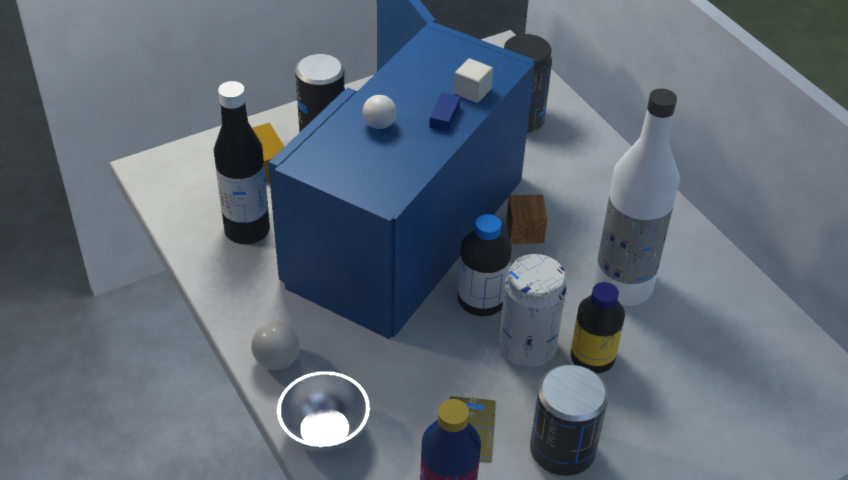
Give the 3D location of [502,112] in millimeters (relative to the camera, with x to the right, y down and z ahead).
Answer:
(97, -157, 1468)

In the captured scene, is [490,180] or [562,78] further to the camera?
[562,78]

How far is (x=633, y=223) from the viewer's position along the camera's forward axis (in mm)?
1388

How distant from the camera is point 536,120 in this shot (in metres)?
1.697

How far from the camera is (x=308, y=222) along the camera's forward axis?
1.379 meters

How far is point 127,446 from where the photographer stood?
2052 millimetres

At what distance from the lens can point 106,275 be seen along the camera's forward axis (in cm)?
227.1

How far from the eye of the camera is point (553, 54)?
1878mm

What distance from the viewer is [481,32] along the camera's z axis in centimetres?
292.3

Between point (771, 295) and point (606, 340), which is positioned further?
point (771, 295)

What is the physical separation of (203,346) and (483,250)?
958mm

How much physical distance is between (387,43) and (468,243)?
43.3 centimetres

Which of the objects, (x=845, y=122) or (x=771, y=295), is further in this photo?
(x=771, y=295)

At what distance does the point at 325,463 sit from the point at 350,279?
0.724ft

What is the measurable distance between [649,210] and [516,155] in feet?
0.866

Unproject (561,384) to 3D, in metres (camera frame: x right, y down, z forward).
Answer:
(0.145, 0.153, 1.261)

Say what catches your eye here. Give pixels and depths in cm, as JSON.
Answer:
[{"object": "bowl", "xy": [323, 411], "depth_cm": 135.8}, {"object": "ball", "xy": [379, 111], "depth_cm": 137.5}]

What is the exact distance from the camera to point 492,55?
151.0 cm
